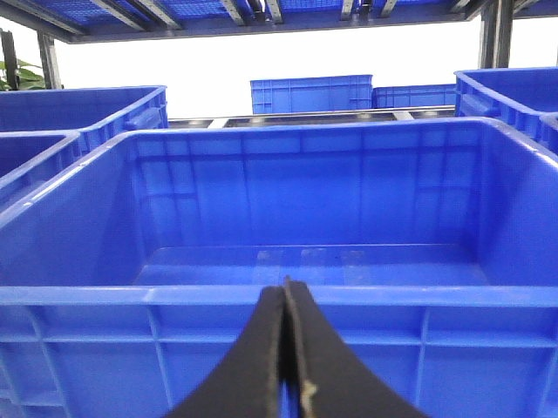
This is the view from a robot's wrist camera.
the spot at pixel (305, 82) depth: 1527 millimeters
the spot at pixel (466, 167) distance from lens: 497 millimeters
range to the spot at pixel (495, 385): 227 millimeters
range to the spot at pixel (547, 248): 354 millimeters
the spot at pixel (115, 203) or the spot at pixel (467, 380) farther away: the spot at pixel (115, 203)
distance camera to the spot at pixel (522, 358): 218 millimeters
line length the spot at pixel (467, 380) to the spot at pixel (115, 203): 379 millimeters
